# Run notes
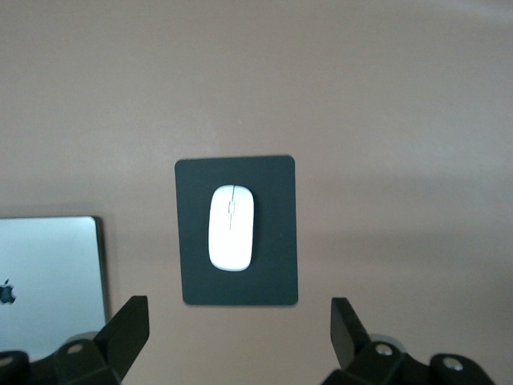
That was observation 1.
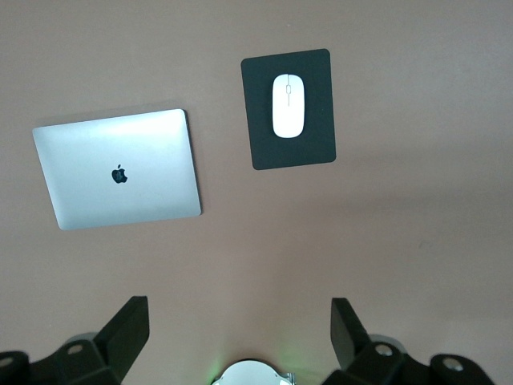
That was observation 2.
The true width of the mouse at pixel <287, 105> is 5.7 cm.
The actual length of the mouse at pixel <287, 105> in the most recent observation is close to 11.1 cm.
